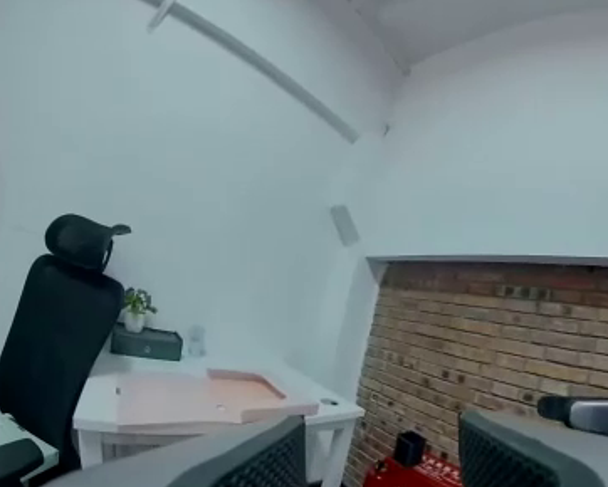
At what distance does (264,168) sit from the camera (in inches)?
49.53

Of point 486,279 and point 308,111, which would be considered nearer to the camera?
point 486,279

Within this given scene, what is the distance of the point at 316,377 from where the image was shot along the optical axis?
122.9 centimetres

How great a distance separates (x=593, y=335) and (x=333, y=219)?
1.332m

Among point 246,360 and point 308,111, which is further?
point 308,111

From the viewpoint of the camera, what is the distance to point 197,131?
1.098m

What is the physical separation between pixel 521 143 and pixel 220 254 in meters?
1.387

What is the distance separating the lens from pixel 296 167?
1.349 m

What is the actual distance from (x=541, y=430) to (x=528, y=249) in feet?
3.130

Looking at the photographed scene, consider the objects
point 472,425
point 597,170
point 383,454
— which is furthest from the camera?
point 383,454

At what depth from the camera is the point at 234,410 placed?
560 millimetres

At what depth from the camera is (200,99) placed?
1.107 m

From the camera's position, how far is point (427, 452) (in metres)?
0.751

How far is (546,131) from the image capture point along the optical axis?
74.2 centimetres

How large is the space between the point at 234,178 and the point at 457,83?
1409 mm

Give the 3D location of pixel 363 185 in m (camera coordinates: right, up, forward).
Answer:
(0.325, 0.336, 1.426)

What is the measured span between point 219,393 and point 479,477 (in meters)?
0.756

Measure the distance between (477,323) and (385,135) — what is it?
53.45 inches

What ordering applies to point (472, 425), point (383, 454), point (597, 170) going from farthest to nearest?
point (383, 454)
point (597, 170)
point (472, 425)

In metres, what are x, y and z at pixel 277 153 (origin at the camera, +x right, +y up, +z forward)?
(-0.138, 0.444, 1.297)

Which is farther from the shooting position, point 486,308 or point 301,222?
point 301,222

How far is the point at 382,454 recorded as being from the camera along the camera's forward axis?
933 mm

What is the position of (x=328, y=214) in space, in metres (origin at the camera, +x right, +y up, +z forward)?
(0.131, 0.165, 1.435)
